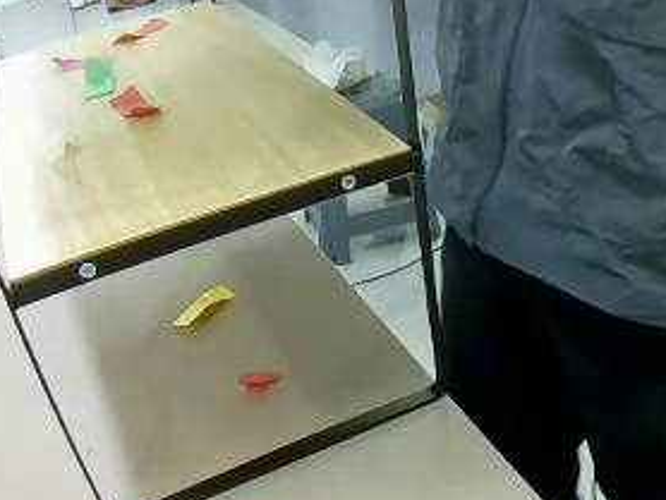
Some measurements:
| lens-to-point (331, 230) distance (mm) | 2365 |
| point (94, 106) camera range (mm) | 552 |
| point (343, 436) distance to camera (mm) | 487 |
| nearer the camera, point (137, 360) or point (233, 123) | point (233, 123) |
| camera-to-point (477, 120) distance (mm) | 643 |
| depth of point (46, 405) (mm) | 554 |
